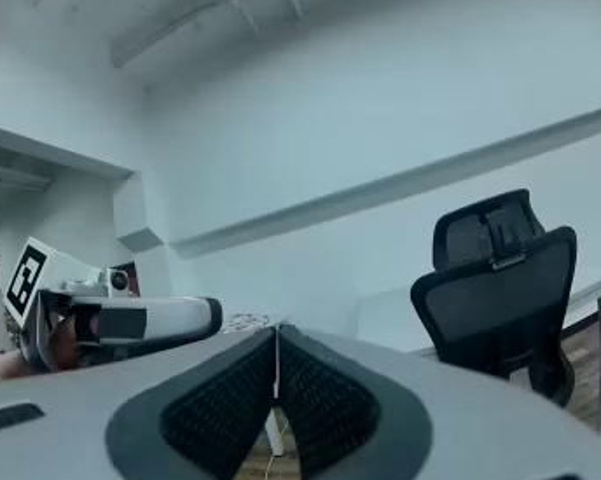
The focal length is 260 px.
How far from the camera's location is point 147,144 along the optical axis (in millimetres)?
1866

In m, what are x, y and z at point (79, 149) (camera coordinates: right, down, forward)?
(-1.394, -0.526, 1.274)

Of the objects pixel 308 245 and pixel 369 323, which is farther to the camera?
pixel 308 245

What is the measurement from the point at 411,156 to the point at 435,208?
35.6 cm

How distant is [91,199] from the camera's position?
2.09 metres

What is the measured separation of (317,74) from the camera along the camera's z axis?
1.57 metres

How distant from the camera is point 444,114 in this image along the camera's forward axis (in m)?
1.42

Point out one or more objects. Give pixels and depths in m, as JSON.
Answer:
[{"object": "chair", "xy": [498, 295], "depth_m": 0.621}]

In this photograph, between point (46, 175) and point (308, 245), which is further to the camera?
point (46, 175)

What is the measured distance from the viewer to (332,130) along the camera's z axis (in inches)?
61.84

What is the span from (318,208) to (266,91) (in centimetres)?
91.0

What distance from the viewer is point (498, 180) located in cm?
142.3

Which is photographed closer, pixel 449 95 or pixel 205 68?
pixel 449 95

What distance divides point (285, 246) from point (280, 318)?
0.49 meters

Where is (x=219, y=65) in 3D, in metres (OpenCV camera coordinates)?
(-0.636, -1.366, 1.731)

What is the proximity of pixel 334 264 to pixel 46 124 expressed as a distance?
1.99 m

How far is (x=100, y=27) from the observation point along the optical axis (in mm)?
1275

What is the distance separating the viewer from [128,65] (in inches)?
62.78
